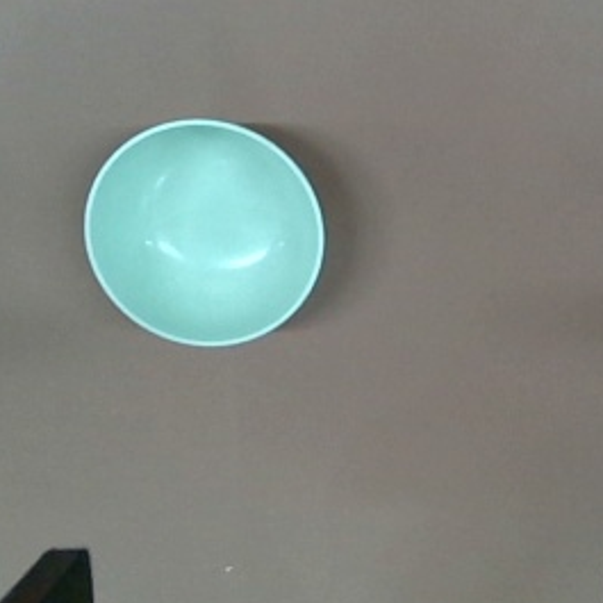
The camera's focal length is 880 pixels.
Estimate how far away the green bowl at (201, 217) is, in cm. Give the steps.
Actual span ~ 14.1 cm
Opposite edges: (85, 233), (324, 233)
Span in the image = 324 - 85 = 239 px
Distance from the camera = focal length * actual span / span in the image = 880 * 14.1 / 239 = 51.9 cm
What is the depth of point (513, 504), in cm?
63.1
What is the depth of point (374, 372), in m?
0.598
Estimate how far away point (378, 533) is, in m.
0.638
